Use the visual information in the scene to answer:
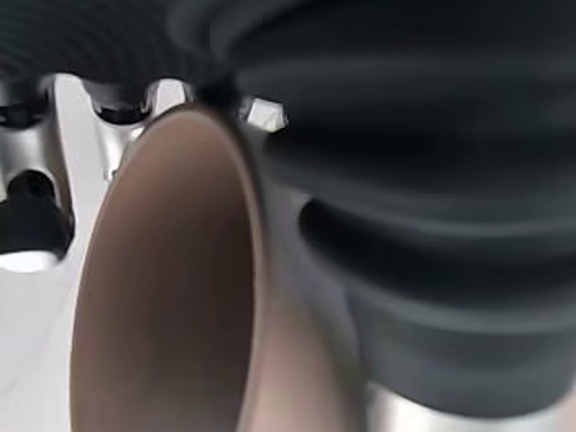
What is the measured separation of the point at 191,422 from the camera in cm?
14.7

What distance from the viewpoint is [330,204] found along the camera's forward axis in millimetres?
70

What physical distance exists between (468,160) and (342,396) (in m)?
0.053

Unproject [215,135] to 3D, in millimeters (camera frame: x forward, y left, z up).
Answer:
(111, 16, 17)

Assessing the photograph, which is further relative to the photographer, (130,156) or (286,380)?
(130,156)

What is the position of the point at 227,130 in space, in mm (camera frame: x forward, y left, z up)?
(102, 12, 16)

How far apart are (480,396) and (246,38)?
5.4cm

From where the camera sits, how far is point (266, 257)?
89 millimetres

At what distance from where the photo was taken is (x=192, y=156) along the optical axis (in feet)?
0.420

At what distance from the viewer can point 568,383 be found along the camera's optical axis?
72mm

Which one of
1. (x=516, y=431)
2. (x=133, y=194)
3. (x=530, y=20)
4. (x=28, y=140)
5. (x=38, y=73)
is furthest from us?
(x=133, y=194)

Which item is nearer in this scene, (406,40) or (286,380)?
(406,40)

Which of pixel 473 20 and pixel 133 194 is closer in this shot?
pixel 473 20

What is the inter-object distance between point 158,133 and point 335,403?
75 millimetres

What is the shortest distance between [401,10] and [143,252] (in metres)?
0.119

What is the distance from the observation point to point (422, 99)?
54mm

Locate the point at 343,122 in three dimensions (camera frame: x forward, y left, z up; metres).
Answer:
(0.062, -0.006, 0.010)

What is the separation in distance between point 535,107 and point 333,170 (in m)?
0.020

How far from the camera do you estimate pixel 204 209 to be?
14.4 cm

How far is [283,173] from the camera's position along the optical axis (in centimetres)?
6.9

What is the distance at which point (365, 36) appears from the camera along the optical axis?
5.4 cm

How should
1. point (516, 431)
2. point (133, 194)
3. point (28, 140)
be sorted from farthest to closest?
point (133, 194) → point (28, 140) → point (516, 431)

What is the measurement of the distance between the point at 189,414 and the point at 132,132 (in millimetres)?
85
